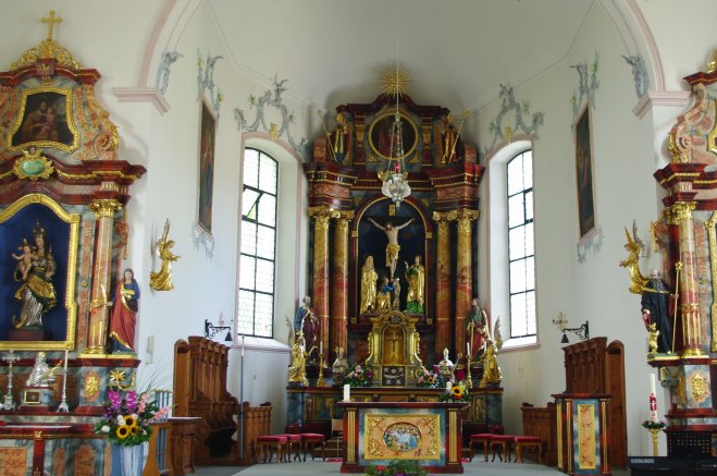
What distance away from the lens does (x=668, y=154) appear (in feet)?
43.0

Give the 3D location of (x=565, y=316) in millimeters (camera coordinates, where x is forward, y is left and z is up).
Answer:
(17370, -4066, -1540)

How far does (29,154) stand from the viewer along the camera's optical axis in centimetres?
1308

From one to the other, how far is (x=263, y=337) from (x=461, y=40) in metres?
8.19

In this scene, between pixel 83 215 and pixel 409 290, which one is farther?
pixel 409 290

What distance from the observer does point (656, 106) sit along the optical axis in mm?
13240

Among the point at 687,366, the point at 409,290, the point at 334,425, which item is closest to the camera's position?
the point at 687,366

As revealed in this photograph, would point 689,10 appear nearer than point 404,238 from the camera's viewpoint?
Yes

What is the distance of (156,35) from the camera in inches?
535

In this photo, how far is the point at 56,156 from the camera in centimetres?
1327

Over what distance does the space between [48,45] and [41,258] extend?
320 cm

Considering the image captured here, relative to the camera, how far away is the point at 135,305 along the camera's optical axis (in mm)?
12754

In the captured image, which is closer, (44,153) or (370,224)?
(44,153)

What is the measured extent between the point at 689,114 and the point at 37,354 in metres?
10.0

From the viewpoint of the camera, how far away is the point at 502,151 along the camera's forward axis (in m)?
20.7

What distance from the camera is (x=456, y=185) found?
833 inches

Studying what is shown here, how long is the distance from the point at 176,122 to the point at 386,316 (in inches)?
293

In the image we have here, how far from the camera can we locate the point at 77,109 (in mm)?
13330

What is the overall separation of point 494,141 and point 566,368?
640 centimetres

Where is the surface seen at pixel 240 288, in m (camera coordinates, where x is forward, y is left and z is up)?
(19.83, 2.59, -1.11)

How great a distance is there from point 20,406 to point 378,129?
1210cm

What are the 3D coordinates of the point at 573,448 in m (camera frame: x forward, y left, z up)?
(13.01, -3.17, -3.09)

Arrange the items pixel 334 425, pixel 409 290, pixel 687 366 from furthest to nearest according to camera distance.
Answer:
pixel 409 290 → pixel 334 425 → pixel 687 366
